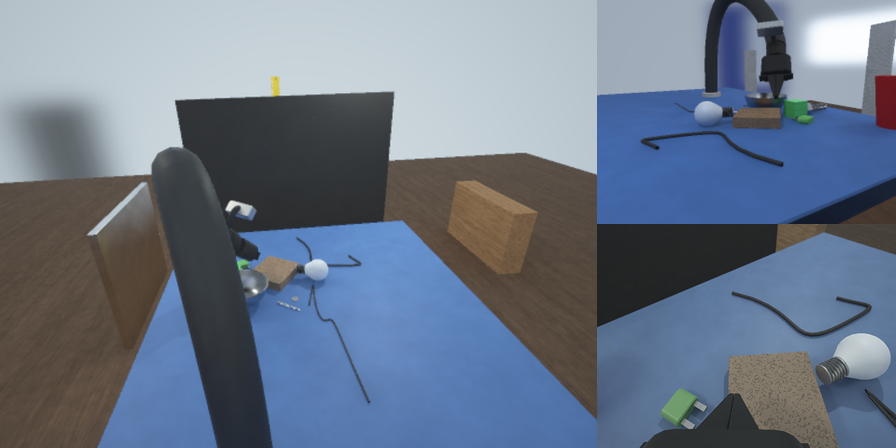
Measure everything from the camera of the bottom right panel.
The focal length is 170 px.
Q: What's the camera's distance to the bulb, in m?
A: 0.191 metres
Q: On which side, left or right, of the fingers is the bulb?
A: right
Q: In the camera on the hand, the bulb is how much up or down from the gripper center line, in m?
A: up 0.028 metres
